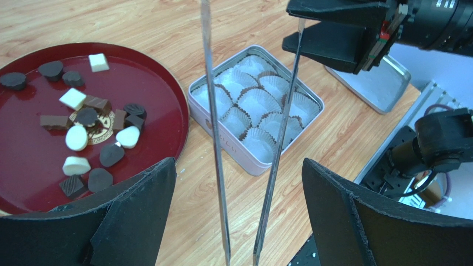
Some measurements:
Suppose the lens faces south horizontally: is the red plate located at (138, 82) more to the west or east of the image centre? east
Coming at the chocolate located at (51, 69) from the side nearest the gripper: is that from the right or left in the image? right
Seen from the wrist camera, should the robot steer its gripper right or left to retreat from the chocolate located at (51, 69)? right
